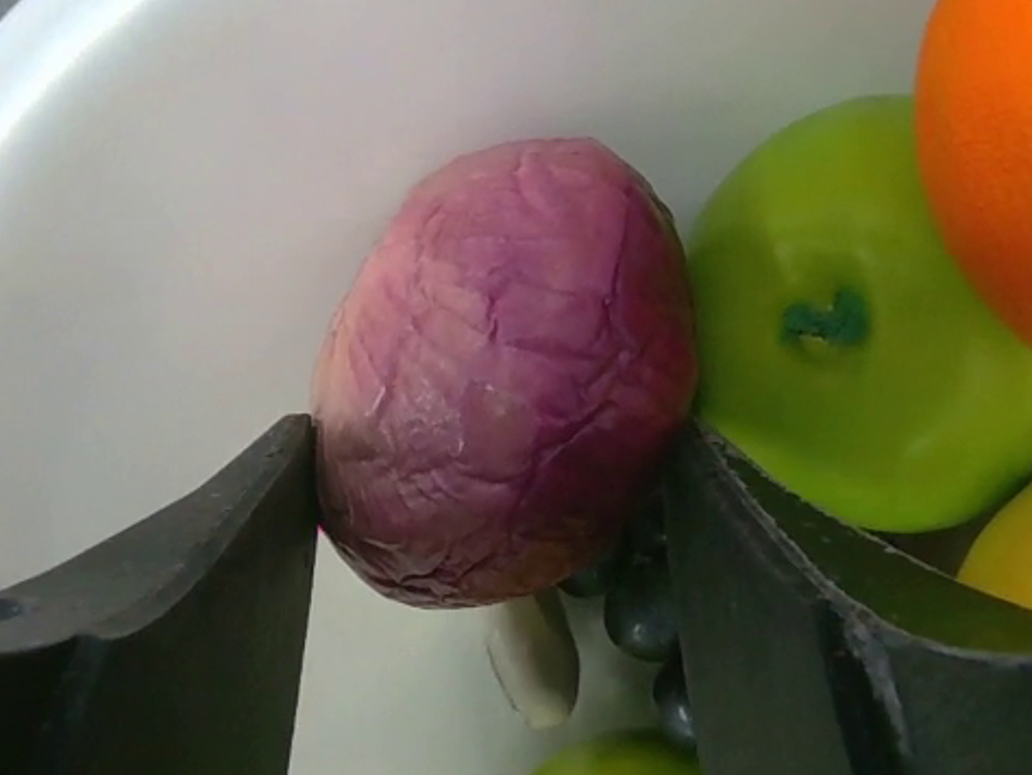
- For a 2.3 cm opening, is the wrinkled purple fruit narrow enough?
- No
- How distant is the wrinkled purple fruit at pixel (x=501, y=368) from the green apple at pixel (x=869, y=349)? Use a full sentence.
- Between the green apple and the wrinkled purple fruit, the distance is 5.8 cm.
